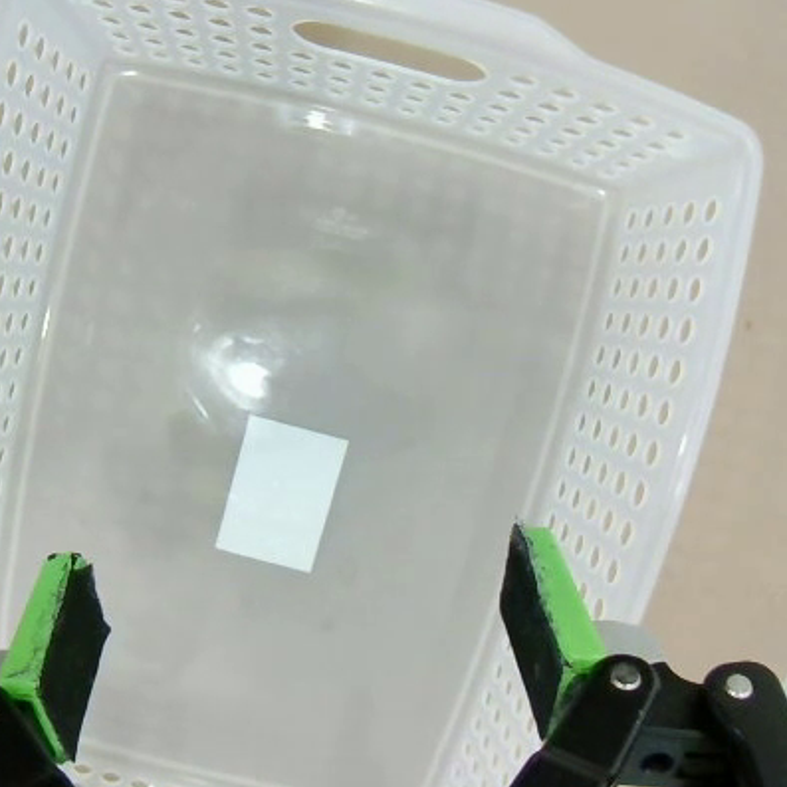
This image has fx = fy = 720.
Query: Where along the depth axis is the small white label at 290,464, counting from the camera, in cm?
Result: around 25.3cm
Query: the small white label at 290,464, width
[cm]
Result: around 3.5cm
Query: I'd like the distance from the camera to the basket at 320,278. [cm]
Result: around 24.4cm
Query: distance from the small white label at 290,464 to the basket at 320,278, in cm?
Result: around 6.6cm
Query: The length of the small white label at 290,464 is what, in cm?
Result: around 5.0cm
